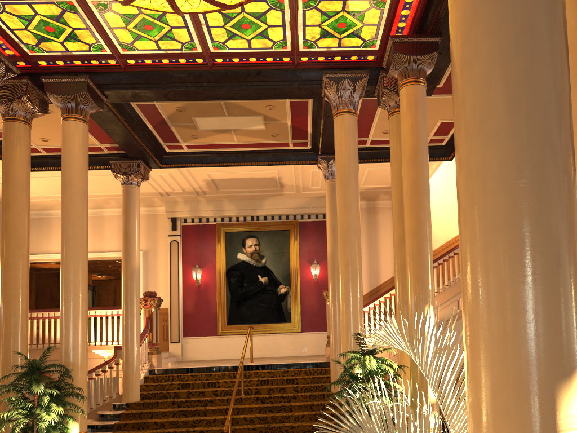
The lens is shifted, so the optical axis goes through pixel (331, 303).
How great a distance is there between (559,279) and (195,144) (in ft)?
32.6

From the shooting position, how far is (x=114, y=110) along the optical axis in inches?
317

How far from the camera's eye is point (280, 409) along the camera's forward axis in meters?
9.64

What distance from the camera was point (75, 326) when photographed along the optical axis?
6815mm

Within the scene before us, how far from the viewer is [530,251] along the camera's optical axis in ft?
4.49

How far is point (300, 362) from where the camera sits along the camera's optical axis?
1115cm

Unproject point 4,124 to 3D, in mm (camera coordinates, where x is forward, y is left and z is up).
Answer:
(6957, 4613, 2548)

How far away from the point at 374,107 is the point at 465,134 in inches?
314

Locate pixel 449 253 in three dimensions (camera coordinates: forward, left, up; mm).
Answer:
(11684, -2914, 1202)

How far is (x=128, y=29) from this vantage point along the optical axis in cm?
636

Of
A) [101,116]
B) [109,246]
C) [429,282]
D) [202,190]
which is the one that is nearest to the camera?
[429,282]

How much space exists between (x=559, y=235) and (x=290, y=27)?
20.4ft

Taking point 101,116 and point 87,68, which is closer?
point 87,68

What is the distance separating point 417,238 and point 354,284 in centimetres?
120

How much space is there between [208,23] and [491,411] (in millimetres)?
6603

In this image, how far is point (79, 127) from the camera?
7.03m

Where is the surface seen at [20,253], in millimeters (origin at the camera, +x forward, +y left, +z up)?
(6891, 4322, 701)

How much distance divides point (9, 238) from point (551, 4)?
7423mm

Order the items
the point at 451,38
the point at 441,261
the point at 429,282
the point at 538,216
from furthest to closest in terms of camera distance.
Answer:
the point at 441,261
the point at 429,282
the point at 451,38
the point at 538,216

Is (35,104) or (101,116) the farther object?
(101,116)

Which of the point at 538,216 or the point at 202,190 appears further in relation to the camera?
the point at 202,190

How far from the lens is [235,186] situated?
1354cm

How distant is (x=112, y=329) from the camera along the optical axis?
66.4ft
